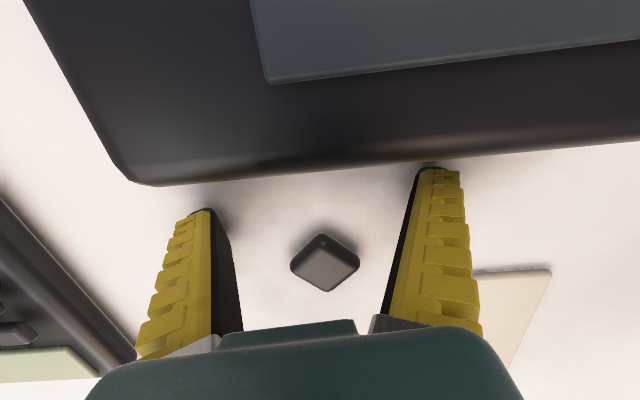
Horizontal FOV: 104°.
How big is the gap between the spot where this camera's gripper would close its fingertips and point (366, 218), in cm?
3.0

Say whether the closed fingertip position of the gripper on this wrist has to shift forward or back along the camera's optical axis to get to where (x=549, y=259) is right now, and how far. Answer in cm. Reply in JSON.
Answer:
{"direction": "forward", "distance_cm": 1.8}

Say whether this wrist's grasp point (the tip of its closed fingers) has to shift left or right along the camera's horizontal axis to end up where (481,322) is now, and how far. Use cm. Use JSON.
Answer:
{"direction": "right", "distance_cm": 11.9}

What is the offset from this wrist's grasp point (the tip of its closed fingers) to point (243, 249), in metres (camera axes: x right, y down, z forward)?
(-0.046, 0.026, 0.020)

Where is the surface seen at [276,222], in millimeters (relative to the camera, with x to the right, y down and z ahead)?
(-26, 13, 149)

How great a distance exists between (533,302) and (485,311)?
3.0cm

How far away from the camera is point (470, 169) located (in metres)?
0.130

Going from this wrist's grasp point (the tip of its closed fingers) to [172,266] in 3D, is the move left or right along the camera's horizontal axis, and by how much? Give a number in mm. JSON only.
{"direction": "left", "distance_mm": 54}

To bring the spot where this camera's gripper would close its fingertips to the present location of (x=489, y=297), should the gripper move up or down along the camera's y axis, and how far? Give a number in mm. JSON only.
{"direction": "down", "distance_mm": 59}

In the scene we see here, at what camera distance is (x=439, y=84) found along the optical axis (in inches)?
2.39

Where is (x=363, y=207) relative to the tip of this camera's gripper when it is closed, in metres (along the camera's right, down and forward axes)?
(0.027, -0.002, 0.002)

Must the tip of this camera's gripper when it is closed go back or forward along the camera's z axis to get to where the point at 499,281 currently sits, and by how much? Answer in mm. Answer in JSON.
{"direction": "forward", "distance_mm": 21}

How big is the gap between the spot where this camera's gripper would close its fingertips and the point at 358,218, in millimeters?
26

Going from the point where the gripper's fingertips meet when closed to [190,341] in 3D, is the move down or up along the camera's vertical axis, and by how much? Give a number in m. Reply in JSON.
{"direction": "down", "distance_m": 0.031}

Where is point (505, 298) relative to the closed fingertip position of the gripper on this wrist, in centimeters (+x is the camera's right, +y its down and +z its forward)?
(12.6, 6.0, 2.8)

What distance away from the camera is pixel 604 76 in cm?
5.9

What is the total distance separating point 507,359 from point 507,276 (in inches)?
3.87

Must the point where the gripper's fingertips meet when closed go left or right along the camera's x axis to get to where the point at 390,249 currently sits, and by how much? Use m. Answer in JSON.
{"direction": "right", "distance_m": 0.047}

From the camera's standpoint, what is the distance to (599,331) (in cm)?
19.3

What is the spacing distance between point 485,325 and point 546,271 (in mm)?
57
